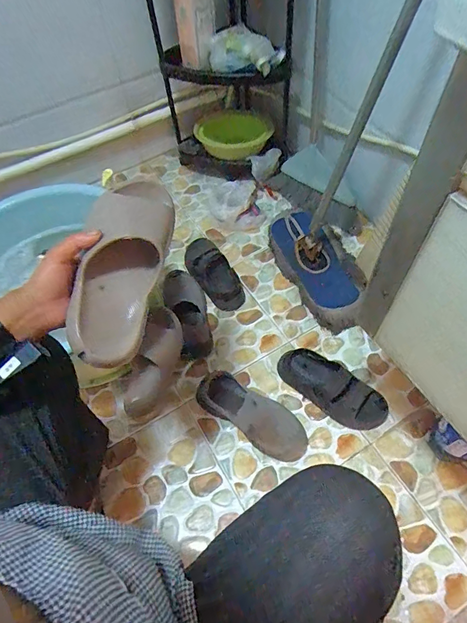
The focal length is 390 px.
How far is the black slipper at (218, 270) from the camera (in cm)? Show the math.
Edge pixels: (190, 243), (240, 307)
Physical span parallel to the image plane ≈ 22.2 cm
Apparent span = √((240 - 190)² + (307 - 243)²) = 81 px
Depth = focal length × physical span / apparent span = 390 × 22.2 / 81 = 106.9 cm
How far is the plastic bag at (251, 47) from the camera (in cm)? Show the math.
Edge pixels: (208, 52), (285, 52)
Physical span parallel to the image plane ≈ 19.5 cm
Apparent span = 285 - 208 = 77 px
Depth = focal length × physical span / apparent span = 390 × 19.5 / 77 = 98.8 cm
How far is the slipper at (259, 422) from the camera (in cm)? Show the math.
Edge pixels: (202, 379), (304, 454)
Physical span parallel to the image plane ≈ 28.3 cm
Apparent span = √((304 - 202)² + (454 - 379)²) = 127 px
Depth = focal length × physical span / apparent span = 390 × 28.3 / 127 = 86.9 cm
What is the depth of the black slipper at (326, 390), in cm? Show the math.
Edge pixels: (285, 353), (380, 426)
Physical span parallel to the image plane ≈ 27.0 cm
Apparent span = √((380 - 285)² + (426 - 353)²) = 120 px
Depth = focal length × physical span / apparent span = 390 × 27.0 / 120 = 87.8 cm
